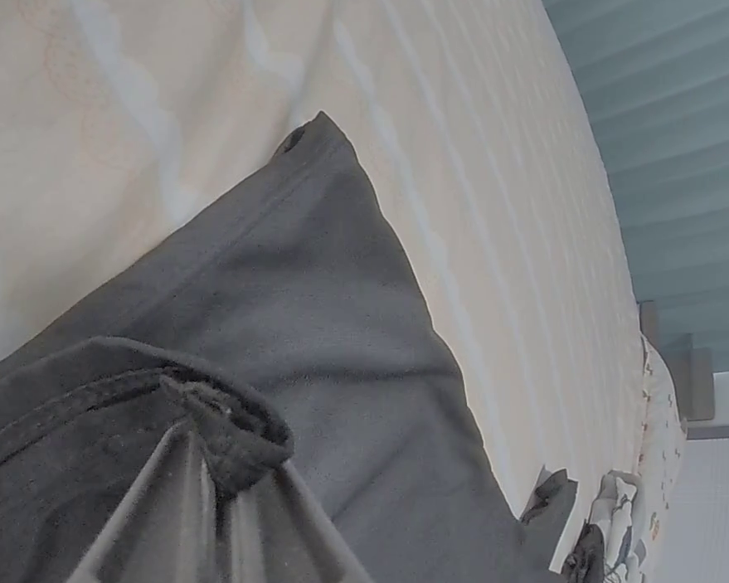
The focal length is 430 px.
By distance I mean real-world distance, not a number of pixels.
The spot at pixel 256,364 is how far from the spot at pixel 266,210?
Roughly 5.6 cm
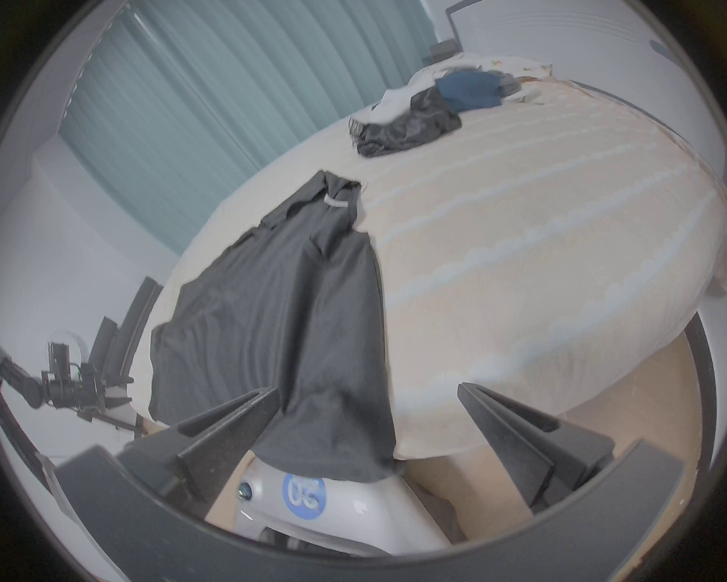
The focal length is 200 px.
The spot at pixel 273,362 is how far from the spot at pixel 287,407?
Roughly 4.8 cm
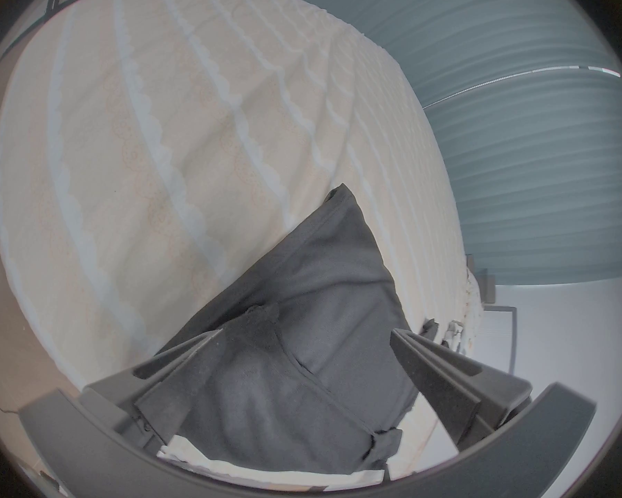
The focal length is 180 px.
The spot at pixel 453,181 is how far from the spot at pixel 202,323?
Roughly 167.9 cm
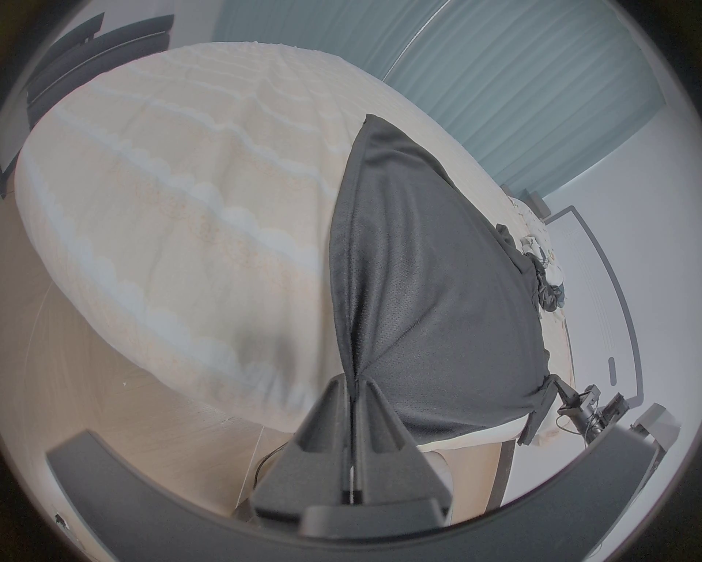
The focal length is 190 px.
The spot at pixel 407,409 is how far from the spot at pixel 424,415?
Roughly 2.0 cm
